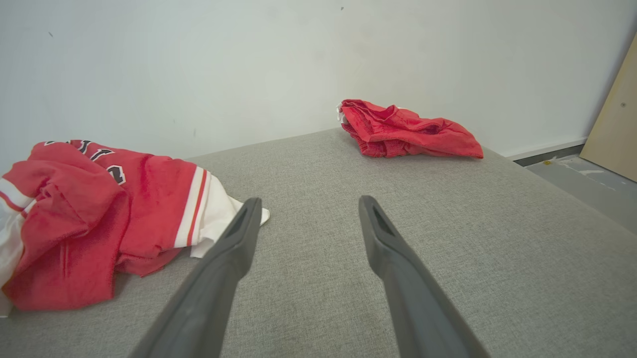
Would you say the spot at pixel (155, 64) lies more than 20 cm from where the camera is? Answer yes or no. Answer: Yes.
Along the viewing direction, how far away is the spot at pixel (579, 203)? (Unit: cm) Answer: 24.5
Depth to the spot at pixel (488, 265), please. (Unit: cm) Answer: 19.2
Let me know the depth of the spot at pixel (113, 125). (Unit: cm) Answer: 51.9
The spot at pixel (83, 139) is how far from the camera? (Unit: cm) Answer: 51.9
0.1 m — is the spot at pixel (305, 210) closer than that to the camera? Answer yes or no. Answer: No.
